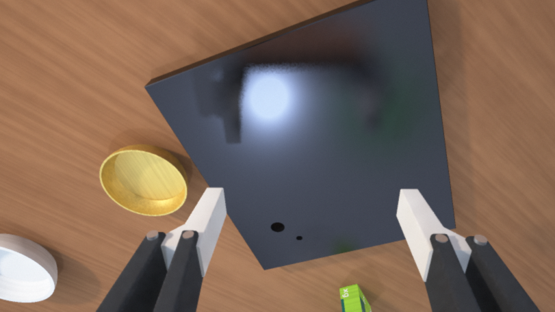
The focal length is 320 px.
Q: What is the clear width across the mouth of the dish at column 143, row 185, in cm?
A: 5.5
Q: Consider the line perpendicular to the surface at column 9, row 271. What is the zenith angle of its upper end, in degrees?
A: 0
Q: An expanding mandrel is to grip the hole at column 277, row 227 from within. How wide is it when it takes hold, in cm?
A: 1.1
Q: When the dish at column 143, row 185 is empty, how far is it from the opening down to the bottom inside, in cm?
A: 1.2
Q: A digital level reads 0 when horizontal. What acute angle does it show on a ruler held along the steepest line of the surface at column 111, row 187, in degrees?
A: 77
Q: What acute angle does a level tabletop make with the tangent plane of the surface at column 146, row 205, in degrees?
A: 71
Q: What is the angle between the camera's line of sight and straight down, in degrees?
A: 35
